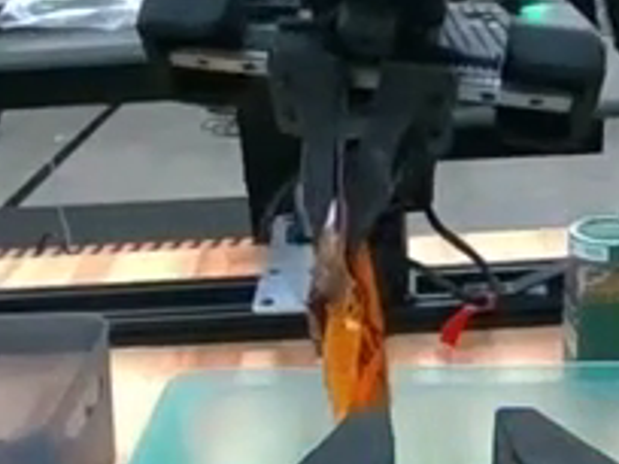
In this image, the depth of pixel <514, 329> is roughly 68 cm.
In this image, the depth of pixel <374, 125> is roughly 39 cm.
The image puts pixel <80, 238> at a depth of 318 cm.
